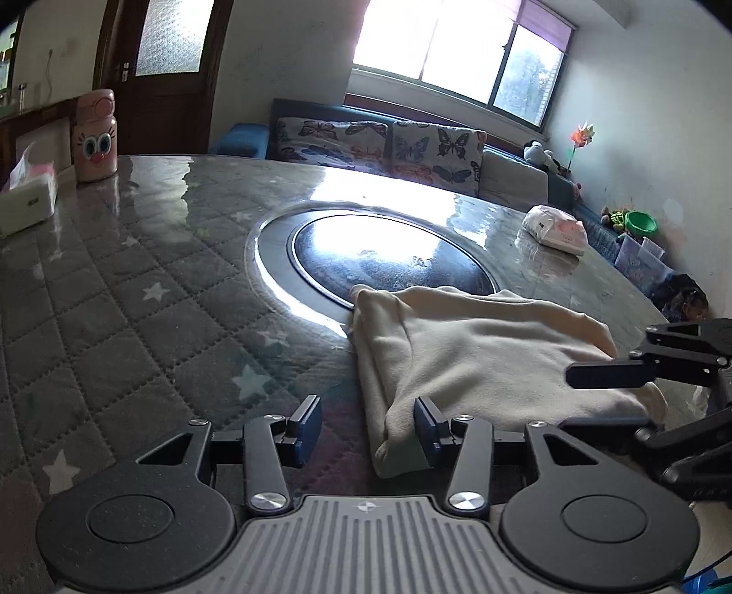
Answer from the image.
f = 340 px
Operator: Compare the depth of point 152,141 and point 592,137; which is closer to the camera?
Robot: point 152,141
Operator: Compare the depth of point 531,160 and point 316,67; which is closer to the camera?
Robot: point 316,67
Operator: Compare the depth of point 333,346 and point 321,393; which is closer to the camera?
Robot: point 321,393
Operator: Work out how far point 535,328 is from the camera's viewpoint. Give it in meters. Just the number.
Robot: 0.28
